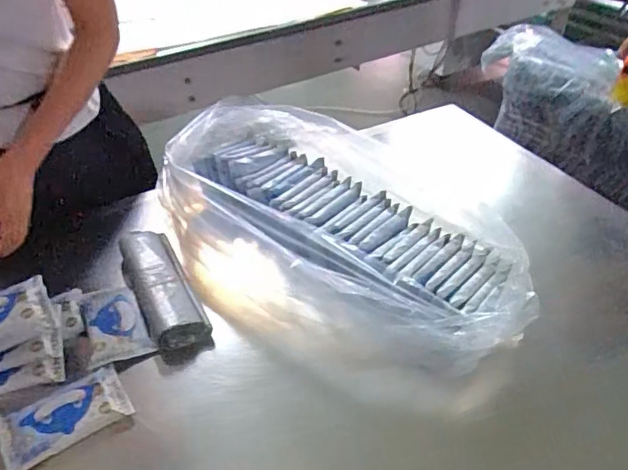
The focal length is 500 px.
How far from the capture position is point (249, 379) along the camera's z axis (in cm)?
65.6

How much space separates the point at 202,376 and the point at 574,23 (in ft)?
6.78

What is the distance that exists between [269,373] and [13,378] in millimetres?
320

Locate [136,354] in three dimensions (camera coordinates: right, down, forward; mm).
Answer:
(-237, 159, 671)

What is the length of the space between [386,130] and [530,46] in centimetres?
45.7

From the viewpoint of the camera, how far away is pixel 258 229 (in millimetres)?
749

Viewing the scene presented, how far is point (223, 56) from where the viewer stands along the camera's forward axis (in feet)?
4.28

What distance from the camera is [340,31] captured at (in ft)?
4.91

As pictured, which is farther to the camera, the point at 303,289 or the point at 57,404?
the point at 303,289

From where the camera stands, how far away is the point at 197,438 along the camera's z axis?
603 mm

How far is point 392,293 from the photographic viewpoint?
64.1cm

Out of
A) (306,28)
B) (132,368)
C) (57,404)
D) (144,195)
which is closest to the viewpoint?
(57,404)

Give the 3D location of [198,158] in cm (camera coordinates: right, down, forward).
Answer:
(-20.2, -13.4, 88.4)

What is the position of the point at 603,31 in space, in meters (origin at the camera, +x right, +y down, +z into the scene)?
(1.186, -0.835, 2.066)

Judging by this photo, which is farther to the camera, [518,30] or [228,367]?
[518,30]

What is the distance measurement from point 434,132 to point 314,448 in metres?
0.77

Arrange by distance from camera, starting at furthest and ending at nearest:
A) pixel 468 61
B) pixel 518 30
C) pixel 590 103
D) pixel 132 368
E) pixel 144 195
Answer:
pixel 468 61, pixel 518 30, pixel 590 103, pixel 144 195, pixel 132 368

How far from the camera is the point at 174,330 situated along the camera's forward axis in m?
0.67

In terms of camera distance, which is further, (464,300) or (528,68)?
(528,68)

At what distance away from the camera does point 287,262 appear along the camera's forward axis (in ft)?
2.36

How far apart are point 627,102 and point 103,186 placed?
1082mm

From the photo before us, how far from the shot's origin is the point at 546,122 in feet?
4.03

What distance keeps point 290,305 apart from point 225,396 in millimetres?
148
